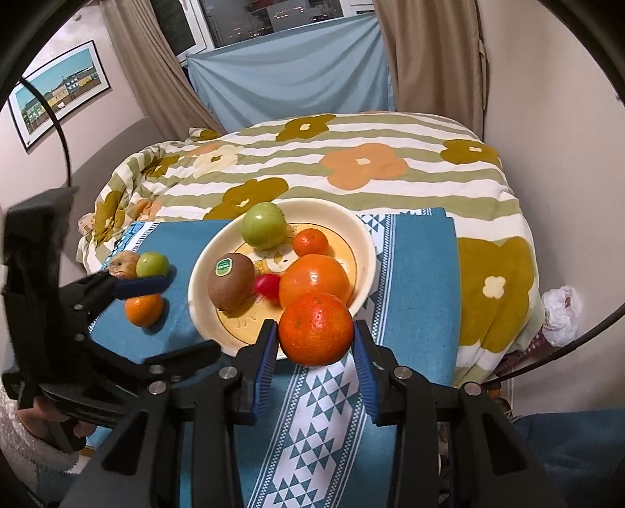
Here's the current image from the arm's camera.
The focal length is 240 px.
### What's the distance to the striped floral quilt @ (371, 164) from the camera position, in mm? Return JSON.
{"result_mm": 692}

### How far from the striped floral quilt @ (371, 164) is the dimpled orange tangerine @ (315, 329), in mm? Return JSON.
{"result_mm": 709}

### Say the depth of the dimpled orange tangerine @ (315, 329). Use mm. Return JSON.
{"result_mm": 105}

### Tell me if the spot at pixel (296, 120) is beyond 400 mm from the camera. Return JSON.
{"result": true}

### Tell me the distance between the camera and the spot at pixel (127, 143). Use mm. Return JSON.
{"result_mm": 1076}

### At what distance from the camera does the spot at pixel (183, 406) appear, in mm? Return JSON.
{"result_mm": 60}

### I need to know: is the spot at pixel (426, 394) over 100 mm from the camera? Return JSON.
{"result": false}

